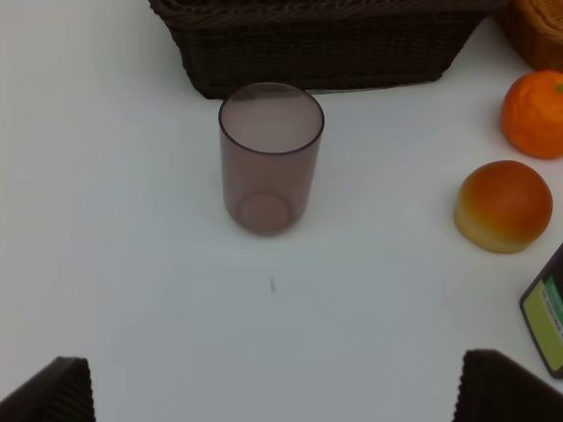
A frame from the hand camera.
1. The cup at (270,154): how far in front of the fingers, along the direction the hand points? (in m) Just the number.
0.239
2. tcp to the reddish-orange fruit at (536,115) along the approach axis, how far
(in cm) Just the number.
36.4
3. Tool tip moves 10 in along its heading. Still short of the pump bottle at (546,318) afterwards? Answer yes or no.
no
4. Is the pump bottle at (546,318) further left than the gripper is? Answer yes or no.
no
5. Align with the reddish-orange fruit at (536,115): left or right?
right
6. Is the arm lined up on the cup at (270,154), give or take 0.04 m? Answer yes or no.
yes
